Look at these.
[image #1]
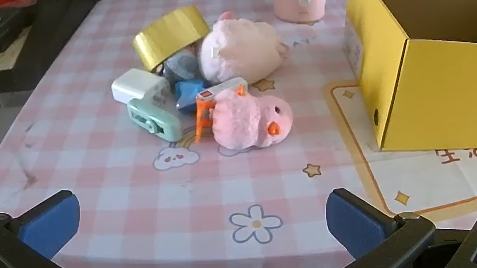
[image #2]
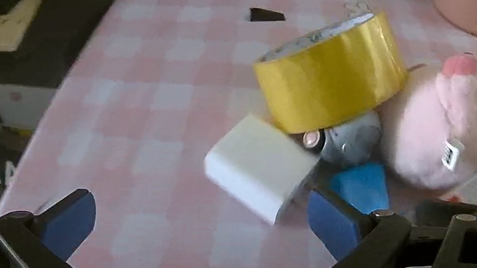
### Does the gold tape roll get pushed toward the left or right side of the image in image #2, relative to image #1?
Right.

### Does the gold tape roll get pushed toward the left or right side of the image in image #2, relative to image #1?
Right.

